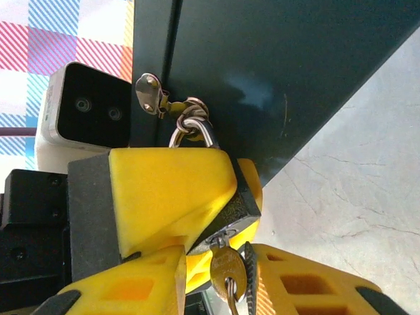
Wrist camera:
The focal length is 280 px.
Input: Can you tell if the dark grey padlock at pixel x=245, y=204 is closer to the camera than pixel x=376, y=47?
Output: no
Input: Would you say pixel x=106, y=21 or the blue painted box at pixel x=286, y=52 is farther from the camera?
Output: pixel x=106, y=21
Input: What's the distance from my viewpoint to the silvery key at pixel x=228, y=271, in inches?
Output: approx. 3.5 in
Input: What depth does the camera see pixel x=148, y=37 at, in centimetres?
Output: approx. 9.8 cm
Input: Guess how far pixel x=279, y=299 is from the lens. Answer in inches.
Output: approx. 2.3 in
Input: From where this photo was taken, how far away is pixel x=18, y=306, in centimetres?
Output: approx. 10.2 cm
